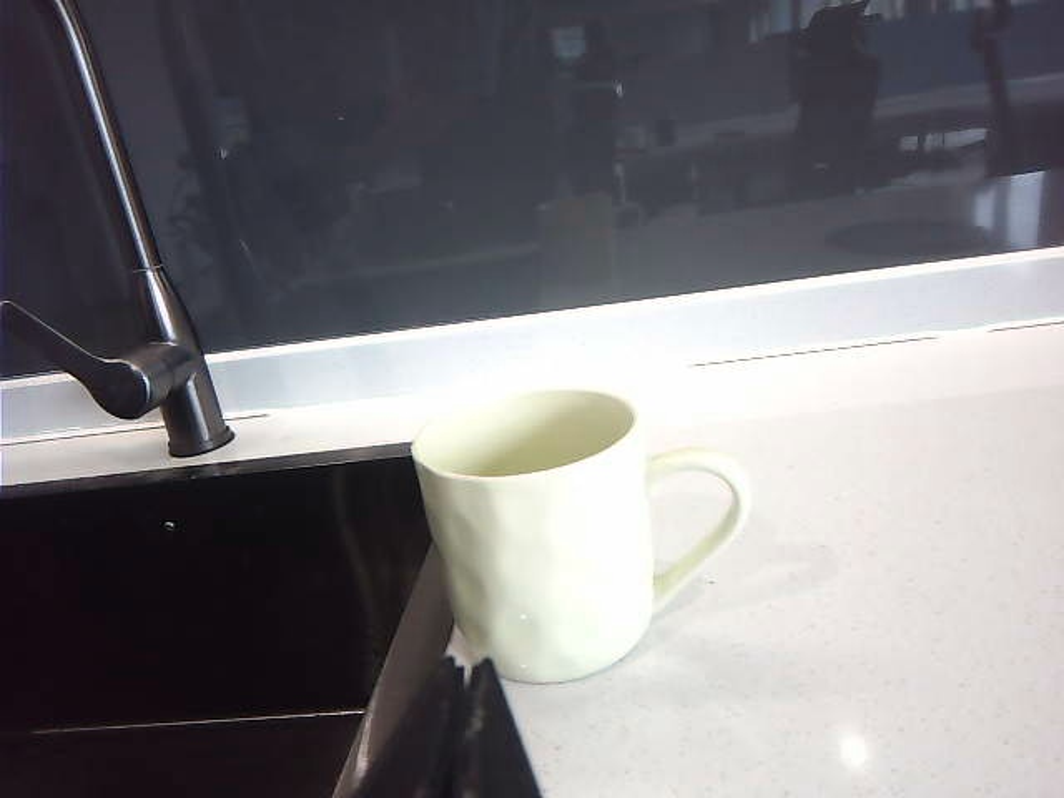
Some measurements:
Q: If a robot cleared objects in order of distance from the camera, nearest first, would the mug be cleared before the faucet?
A: yes
Q: Would the faucet be on the right or left hand side of a person facing the camera head-on?
A: right
Q: With 12 o'clock as straight ahead, which is closer to the direction of the faucet for a viewer in front of the camera looking back at it: 9 o'clock or 3 o'clock?
A: 3 o'clock
Q: If depth keying removed only the more distant of the faucet and the mug, would the mug disappear from the picture?
A: no
